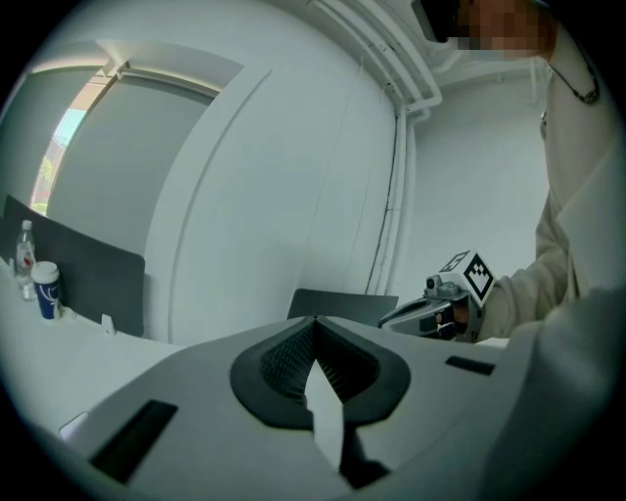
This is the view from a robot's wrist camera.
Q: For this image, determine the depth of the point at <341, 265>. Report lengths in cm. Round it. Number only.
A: 75
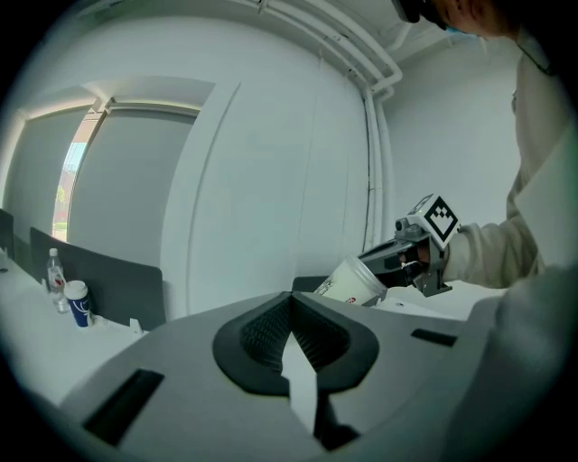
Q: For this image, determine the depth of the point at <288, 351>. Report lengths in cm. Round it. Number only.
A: 38
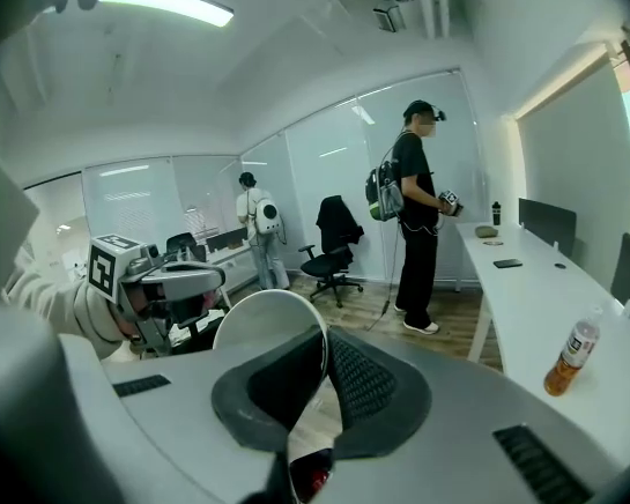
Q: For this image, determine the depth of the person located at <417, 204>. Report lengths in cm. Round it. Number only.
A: 97
